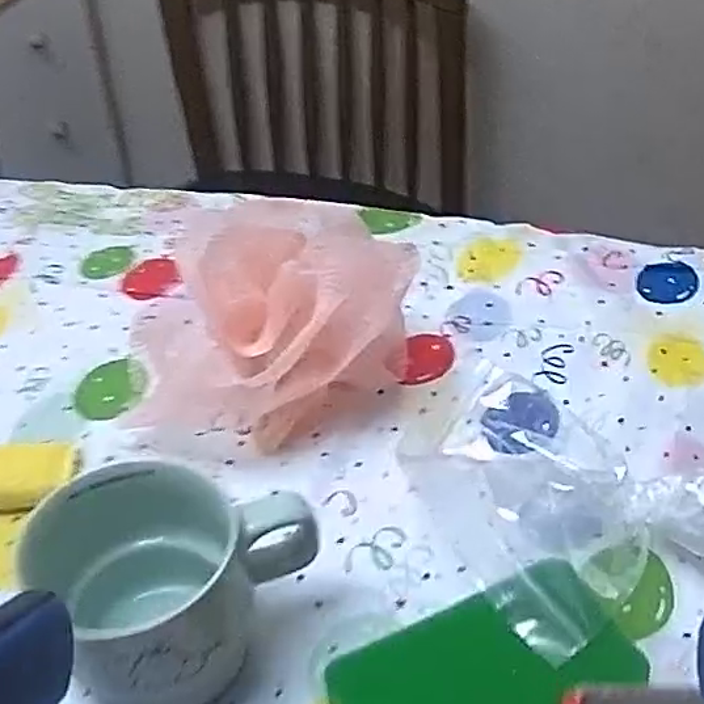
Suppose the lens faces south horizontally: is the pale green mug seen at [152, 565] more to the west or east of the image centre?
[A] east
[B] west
[A]

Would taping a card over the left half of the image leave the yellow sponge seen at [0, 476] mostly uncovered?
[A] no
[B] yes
[A]

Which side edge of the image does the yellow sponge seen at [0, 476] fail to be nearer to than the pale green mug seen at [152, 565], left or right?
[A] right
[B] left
[A]

